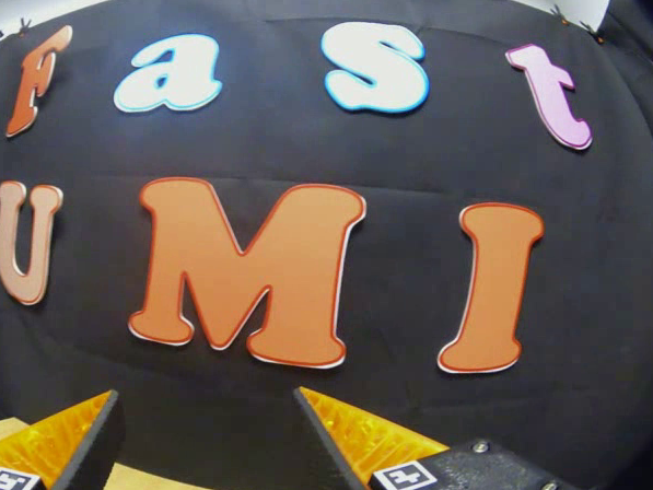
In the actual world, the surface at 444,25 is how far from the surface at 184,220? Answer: ~677 mm.
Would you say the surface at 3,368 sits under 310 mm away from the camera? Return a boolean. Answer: False
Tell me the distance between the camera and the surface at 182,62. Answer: ~532 mm.
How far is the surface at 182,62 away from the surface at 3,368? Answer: ~839 mm.
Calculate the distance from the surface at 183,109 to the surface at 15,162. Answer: ~412 mm.
